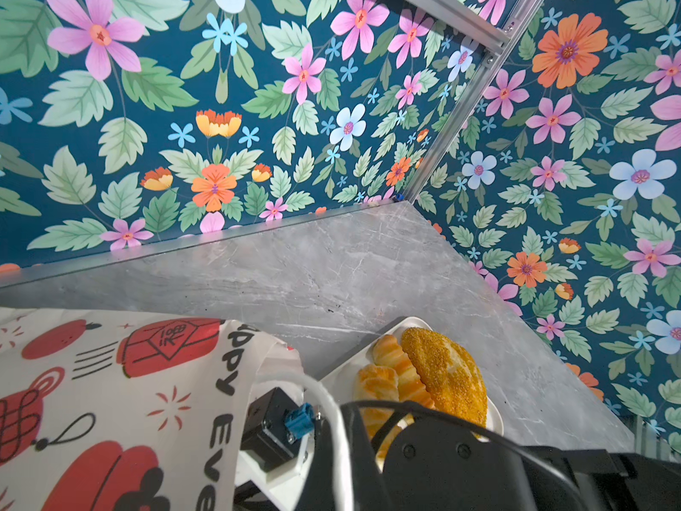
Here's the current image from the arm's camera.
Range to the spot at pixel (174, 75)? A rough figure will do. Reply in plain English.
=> The spot at pixel (174, 75) sits about 0.33 m away.
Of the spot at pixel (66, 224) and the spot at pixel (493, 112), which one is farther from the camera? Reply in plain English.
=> The spot at pixel (493, 112) is the farther one.
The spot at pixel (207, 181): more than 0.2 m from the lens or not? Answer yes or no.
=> yes
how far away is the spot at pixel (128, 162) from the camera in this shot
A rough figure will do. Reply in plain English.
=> 0.37 m or so.
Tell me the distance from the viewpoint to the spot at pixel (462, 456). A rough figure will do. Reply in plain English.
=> Roughly 0.14 m from the viewpoint.
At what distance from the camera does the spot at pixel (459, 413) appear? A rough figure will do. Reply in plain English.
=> The camera is 0.41 m from the spot at pixel (459, 413).
